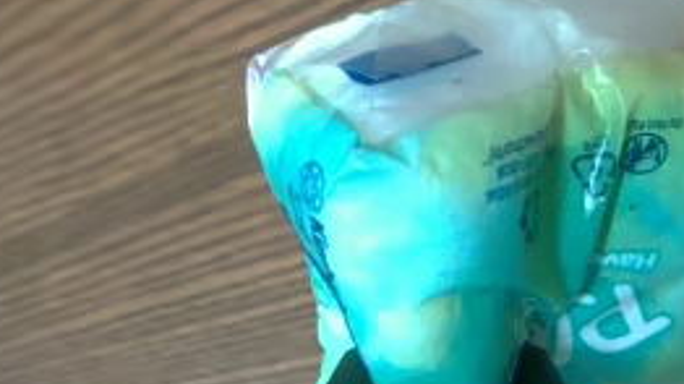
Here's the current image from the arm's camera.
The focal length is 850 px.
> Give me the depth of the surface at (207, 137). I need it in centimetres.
Estimated at 19.7 centimetres.
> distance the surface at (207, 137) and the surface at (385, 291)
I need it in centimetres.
Best guess: 12.9 centimetres.
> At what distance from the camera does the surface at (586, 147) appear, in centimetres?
Roughly 8.8 centimetres.
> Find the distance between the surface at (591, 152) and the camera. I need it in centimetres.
About 8.8 centimetres from the camera.
